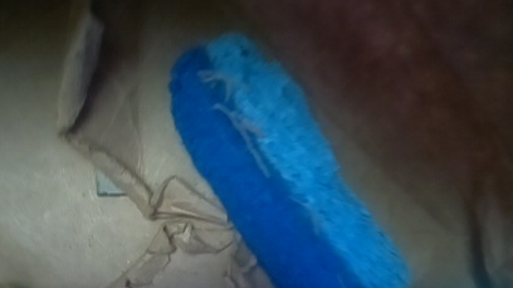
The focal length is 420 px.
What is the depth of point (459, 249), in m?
0.113
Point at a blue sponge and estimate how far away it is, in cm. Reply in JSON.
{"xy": [253, 137], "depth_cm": 8.6}
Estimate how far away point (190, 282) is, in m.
0.108
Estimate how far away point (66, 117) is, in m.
0.095
